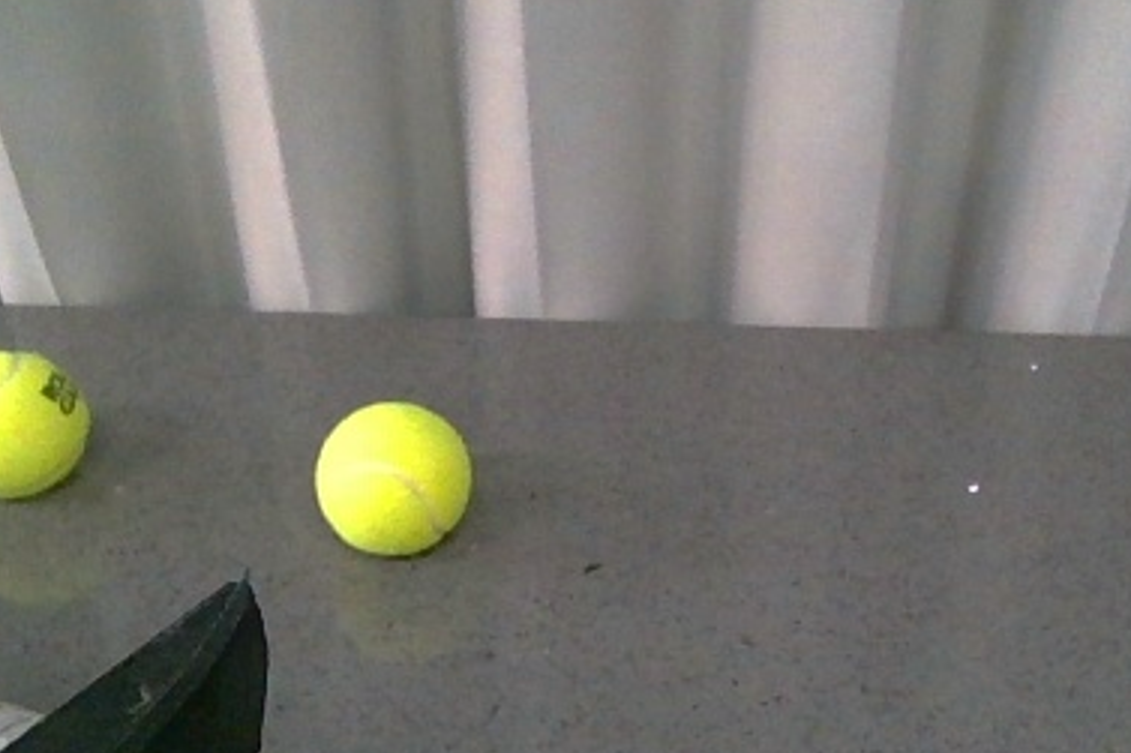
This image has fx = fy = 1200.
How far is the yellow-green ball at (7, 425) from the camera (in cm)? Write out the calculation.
Physical size ≈ 6.7 cm
Edges: (7, 352), (7, 496)
Size in the image = 496 − 352 = 144 px
Distance from the camera = focal length × physical size / size in the image = 1200 × 6.7 / 144 = 55.8 cm
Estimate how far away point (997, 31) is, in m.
0.669
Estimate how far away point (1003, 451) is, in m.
0.617
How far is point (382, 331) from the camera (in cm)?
71.0
